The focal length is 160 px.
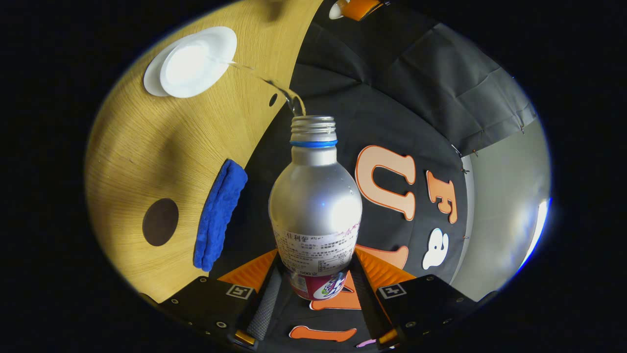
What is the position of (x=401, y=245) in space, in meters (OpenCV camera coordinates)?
(0.308, 0.262, 0.449)

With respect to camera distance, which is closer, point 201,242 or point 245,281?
point 245,281

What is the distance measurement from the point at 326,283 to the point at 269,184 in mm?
425

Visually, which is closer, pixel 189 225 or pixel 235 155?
pixel 189 225

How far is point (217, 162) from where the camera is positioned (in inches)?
10.41

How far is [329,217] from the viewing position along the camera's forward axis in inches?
2.94

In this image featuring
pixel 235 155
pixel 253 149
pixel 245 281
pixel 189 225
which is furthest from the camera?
pixel 253 149

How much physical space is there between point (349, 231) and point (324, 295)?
0.312 feet

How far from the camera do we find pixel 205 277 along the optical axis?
60 millimetres

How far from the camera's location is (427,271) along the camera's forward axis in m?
0.422

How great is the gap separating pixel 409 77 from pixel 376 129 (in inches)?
16.77

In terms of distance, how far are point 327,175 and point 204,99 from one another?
204 mm

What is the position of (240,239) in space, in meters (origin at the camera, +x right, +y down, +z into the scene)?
(-0.234, 0.210, 0.423)

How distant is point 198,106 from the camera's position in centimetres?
13.9

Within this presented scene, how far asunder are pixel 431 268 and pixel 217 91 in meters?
0.914

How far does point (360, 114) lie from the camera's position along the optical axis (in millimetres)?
550

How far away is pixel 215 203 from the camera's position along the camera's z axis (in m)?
0.273

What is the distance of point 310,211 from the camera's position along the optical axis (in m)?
0.074

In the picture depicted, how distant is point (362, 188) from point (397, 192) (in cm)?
15.3

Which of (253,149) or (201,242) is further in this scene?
(253,149)

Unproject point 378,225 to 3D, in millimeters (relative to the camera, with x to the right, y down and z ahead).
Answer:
(210, 168, 464)

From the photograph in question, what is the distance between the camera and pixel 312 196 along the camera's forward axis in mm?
76

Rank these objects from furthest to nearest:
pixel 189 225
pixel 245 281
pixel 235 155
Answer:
pixel 235 155 → pixel 189 225 → pixel 245 281
